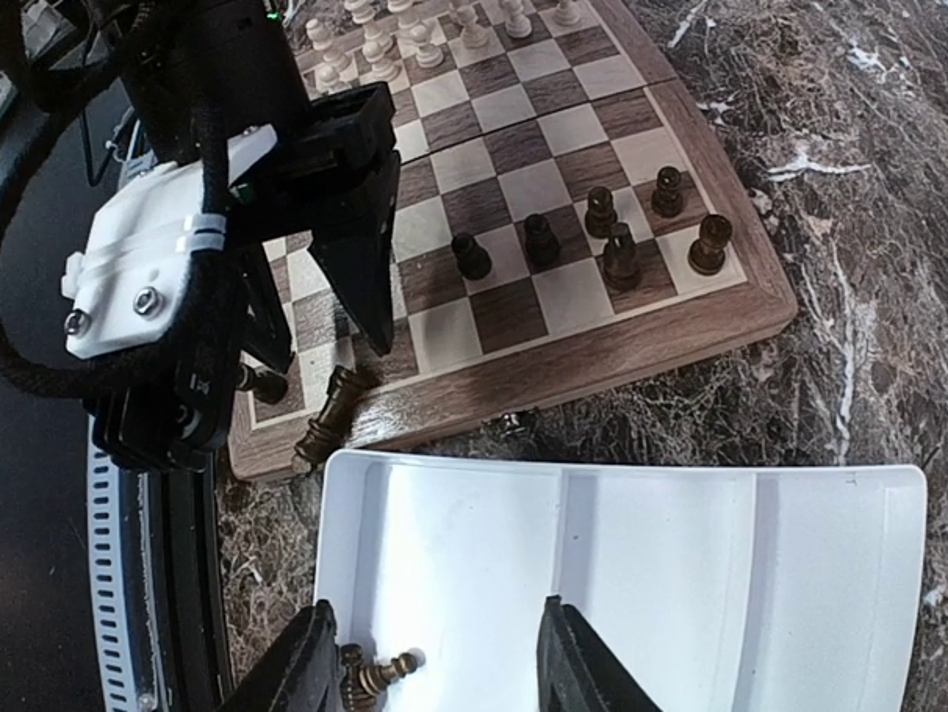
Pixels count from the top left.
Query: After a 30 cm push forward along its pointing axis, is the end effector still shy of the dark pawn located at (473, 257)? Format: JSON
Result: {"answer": false}
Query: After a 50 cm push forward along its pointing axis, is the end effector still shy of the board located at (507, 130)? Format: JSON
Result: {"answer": false}
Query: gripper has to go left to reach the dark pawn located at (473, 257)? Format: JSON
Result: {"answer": false}
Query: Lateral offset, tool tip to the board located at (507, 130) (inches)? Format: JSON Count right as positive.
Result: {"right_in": 1.4}
